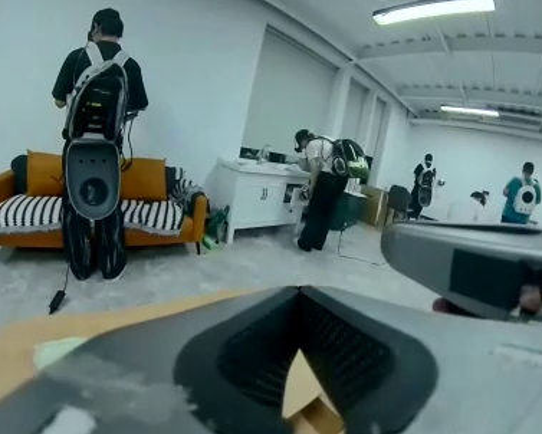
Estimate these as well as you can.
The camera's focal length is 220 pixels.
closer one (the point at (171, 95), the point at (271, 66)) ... the point at (171, 95)
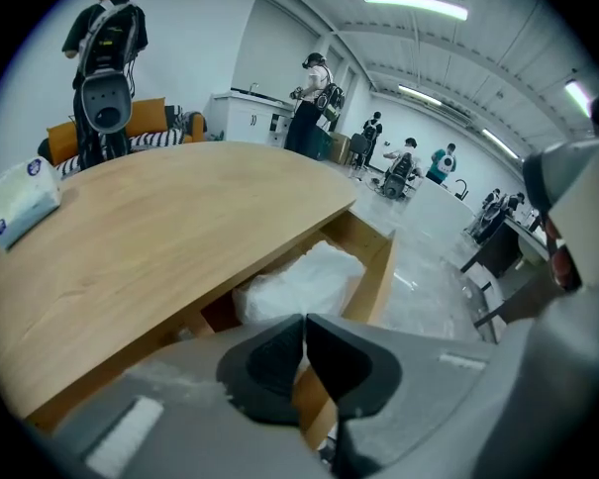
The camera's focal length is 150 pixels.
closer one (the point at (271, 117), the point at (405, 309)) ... the point at (405, 309)
